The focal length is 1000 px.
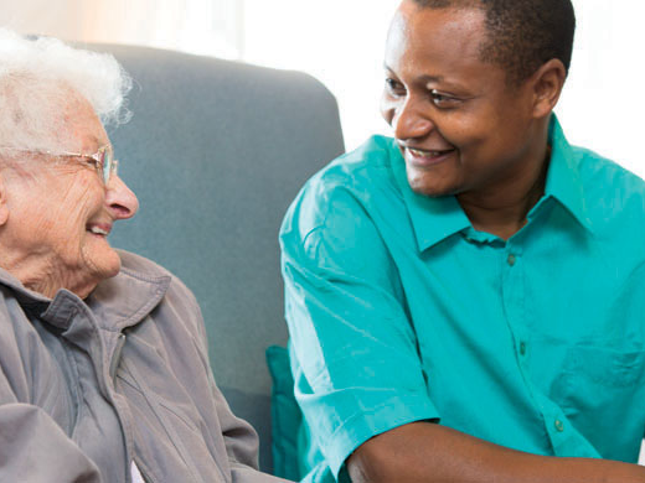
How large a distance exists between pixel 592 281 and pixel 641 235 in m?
0.12

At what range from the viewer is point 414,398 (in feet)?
4.43

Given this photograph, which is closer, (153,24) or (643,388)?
(643,388)

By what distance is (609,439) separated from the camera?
161 cm

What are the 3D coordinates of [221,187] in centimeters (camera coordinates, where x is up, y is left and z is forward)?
(10, 19, 184)

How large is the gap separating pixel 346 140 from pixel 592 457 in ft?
5.04

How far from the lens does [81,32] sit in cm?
252

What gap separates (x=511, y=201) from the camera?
5.28 ft

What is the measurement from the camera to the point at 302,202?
1.57 metres

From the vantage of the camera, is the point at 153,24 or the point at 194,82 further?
the point at 153,24

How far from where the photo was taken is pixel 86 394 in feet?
3.90

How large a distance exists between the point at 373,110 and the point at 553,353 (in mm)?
1421

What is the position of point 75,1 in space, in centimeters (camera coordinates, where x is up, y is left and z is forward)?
(60, 62, 249)

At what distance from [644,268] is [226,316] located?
71 centimetres

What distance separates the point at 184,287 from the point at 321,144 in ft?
2.09

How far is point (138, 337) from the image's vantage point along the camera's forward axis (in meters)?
1.30

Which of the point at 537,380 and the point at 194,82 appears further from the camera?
the point at 194,82

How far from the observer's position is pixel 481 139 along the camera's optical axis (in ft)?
4.88

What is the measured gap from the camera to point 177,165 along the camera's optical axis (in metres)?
1.80

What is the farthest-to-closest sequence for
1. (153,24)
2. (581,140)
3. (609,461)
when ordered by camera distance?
(581,140) > (153,24) > (609,461)

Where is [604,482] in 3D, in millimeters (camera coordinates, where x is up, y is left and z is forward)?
(-313, -365, 1316)

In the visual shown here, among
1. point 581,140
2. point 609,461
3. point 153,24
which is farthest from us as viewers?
point 581,140

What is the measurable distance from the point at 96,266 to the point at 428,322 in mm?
517
